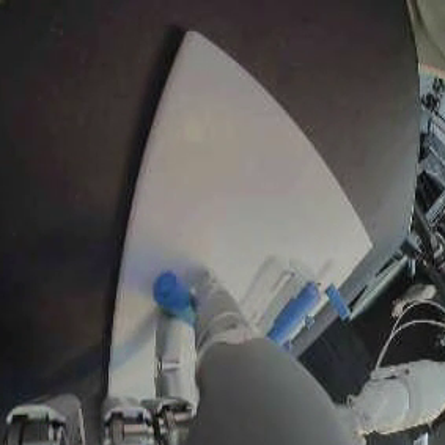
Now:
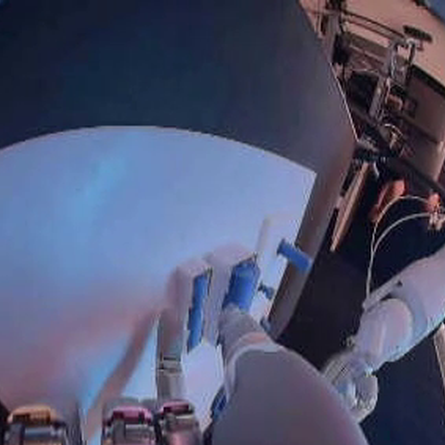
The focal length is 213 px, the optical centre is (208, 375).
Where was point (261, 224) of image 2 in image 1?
[326, 261]
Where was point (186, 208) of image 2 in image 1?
[300, 216]
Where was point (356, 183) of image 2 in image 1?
[391, 270]
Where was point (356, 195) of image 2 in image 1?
[386, 282]
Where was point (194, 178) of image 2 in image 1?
[314, 199]
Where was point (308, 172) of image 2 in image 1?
[367, 239]
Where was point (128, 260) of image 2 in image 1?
[257, 224]
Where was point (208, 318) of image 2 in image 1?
[271, 309]
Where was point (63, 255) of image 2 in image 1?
[234, 183]
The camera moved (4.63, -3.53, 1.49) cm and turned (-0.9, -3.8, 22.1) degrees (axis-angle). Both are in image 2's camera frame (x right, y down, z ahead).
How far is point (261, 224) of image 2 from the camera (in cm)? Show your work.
Same point in image 1: (326, 261)
Lens distortion: too large to triangulate
Depth ~ 18.5 cm
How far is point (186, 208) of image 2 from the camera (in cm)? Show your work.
Same point in image 1: (300, 216)
Lens distortion: too large to triangulate
Depth ~ 10.6 cm
